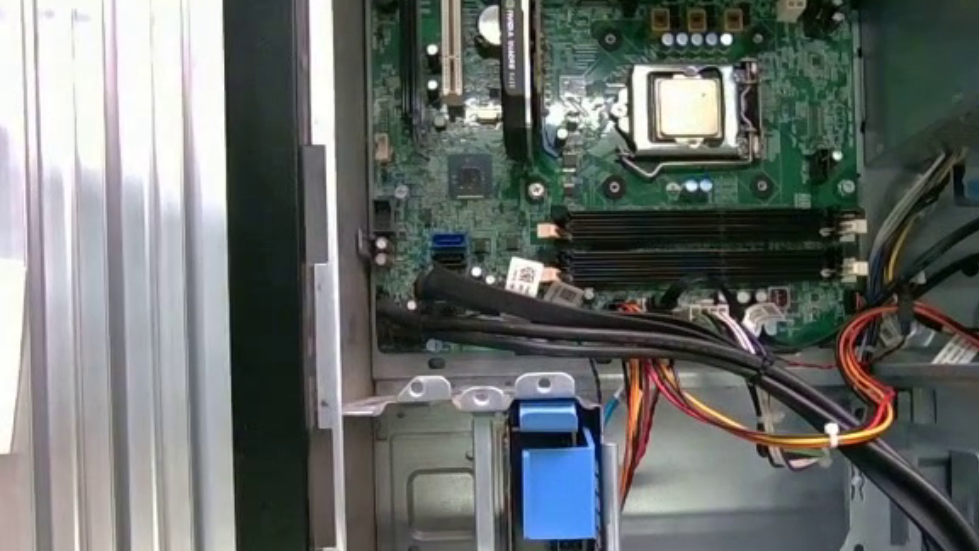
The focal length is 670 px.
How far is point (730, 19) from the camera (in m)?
0.332
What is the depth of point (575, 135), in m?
0.332
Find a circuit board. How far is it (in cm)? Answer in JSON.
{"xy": [609, 14], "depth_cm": 33.4}
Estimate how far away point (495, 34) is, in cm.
32.3
